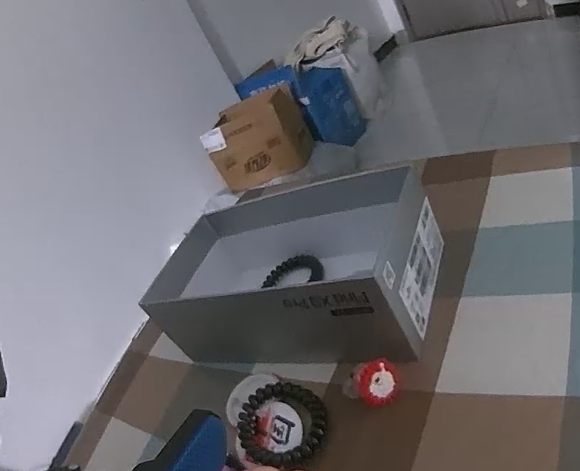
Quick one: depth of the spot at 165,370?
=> 32.4 cm
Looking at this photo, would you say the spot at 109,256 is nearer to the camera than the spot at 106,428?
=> No
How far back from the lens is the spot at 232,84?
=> 149.1 cm
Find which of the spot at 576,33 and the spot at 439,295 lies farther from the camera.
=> The spot at 576,33
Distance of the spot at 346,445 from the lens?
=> 19.4 cm
